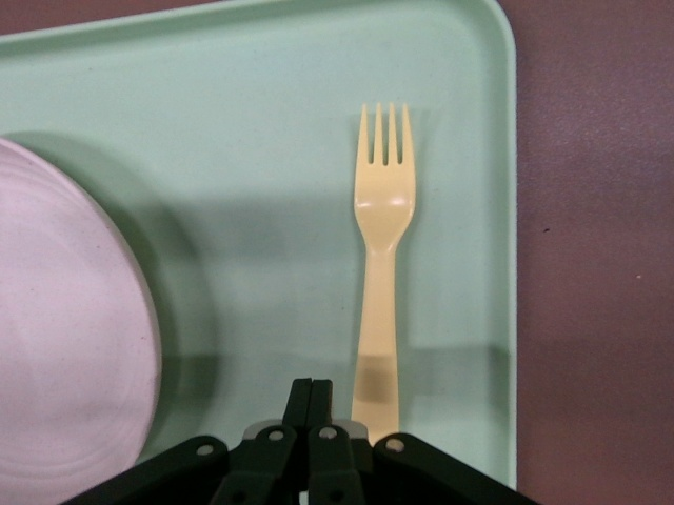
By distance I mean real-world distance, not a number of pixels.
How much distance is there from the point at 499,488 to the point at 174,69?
19.5cm

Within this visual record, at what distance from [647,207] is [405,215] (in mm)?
94

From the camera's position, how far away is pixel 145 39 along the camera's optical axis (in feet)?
0.581

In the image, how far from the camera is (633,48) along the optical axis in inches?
5.93

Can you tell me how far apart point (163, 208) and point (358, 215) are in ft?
0.305

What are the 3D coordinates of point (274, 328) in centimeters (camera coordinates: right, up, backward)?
(-3.1, -3.5, -19.1)

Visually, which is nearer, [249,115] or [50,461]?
[249,115]

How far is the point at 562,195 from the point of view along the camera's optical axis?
16.3cm

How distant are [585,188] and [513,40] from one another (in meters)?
0.064

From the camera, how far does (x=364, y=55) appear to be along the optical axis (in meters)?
0.165

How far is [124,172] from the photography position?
19.1 cm

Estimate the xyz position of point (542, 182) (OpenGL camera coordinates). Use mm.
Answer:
(82, 29, -163)

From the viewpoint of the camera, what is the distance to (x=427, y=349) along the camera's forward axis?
0.181m

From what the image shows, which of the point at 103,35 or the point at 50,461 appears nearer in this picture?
the point at 103,35

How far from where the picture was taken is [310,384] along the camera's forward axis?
15.5 cm

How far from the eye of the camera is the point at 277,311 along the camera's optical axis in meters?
0.190

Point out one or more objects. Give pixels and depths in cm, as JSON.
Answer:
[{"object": "pale-yellow fork", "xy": [383, 254], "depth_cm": 17.2}]

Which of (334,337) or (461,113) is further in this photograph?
(334,337)
